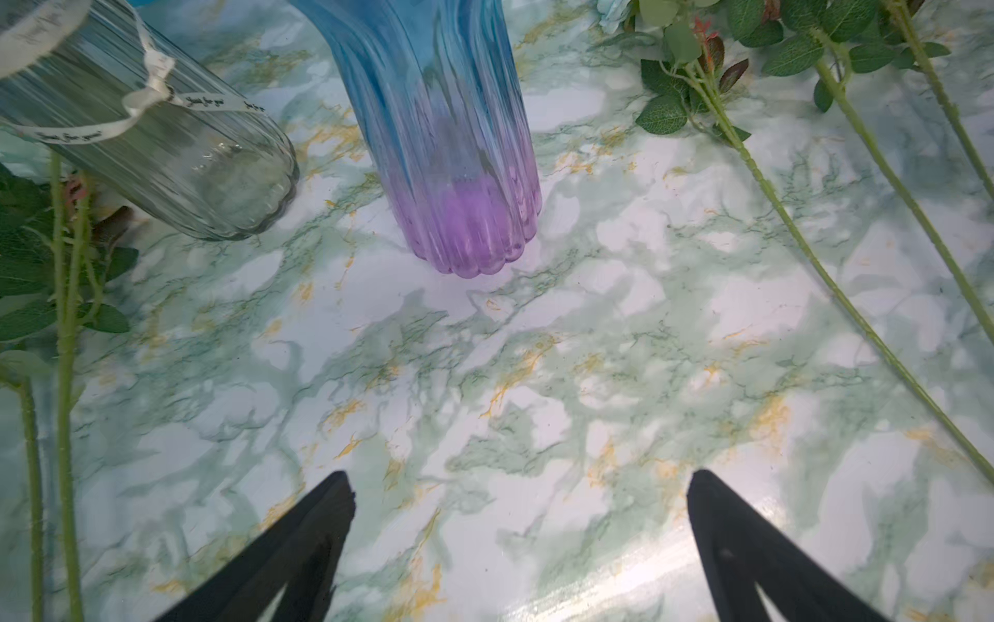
My fingers reach the thin green stem at <833, 85> once I move 0.260m to the right, 0.101m up and 0.260m forward.
Seen from the wrist camera, the vase at <440, 42> is offset from the fingertips by 0.036m to the left.
For the fingertips to be even with the vase at <440, 42>, the arm must advance 0.141m.
In the wrist view, the vertical jog that puts the tool tip in line with the vase at <440, 42> is 0.113m up.
